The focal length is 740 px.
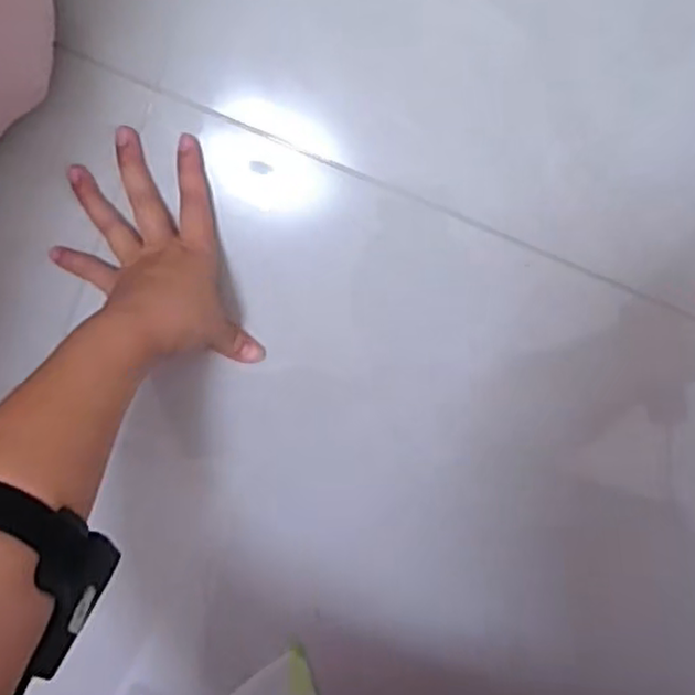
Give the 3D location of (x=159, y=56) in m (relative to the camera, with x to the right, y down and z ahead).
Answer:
(-0.122, -0.189, 0.473)

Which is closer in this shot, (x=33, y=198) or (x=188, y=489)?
(x=33, y=198)

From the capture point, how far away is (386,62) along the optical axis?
494 millimetres

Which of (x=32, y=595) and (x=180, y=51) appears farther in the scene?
(x=180, y=51)

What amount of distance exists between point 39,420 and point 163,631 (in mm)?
258

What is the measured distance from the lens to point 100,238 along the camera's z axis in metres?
0.488

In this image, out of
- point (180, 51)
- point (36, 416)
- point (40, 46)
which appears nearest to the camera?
point (36, 416)

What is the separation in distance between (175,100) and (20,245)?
140 millimetres

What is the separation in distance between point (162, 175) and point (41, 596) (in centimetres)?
27.6

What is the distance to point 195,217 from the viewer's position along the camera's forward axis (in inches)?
18.93

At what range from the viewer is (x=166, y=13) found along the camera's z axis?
18.42 inches

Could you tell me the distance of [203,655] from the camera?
1.807 feet

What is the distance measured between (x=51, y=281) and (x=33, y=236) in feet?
0.104

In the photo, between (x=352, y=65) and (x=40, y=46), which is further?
(x=352, y=65)

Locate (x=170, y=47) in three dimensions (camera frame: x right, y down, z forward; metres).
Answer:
(-0.115, -0.195, 0.473)

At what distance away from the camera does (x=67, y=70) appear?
0.460m

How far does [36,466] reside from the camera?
333 mm

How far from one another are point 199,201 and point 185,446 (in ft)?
0.565

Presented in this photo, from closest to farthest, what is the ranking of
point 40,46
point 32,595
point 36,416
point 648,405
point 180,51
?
point 32,595 < point 36,416 < point 40,46 < point 180,51 < point 648,405

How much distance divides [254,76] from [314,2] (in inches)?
2.56

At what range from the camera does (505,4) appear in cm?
48.5

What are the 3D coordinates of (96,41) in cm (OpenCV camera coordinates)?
(-15.8, -19.3, 45.8)

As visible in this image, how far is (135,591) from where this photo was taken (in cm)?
53.6
